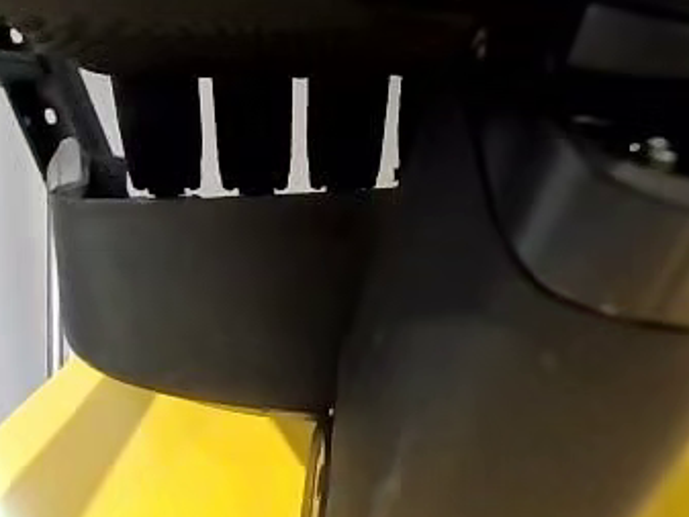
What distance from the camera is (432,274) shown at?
6.2 centimetres

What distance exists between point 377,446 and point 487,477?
0.039 feet

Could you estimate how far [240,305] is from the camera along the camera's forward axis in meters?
0.086

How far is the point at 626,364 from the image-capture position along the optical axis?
58 millimetres

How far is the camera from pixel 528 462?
0.066 metres

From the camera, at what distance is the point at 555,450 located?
6.4cm

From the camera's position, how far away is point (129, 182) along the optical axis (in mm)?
101

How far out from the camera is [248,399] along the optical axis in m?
0.093

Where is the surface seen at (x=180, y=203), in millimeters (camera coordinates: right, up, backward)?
(-24, 8, -87)

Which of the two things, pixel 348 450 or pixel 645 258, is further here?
pixel 348 450

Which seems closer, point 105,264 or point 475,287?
point 475,287

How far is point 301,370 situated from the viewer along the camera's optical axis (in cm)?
8.7

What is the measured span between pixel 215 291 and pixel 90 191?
2.9cm

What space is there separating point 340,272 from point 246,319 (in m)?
0.016

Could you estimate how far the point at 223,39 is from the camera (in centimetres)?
6.4

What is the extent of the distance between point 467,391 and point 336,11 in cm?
3.8

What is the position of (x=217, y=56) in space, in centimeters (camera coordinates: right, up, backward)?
(-1.5, 2.4, -7.1)

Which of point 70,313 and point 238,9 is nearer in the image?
point 238,9

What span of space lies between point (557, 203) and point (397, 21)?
0.022 metres

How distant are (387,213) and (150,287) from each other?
3.8 cm

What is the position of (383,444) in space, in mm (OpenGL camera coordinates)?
(4, -20, -71)
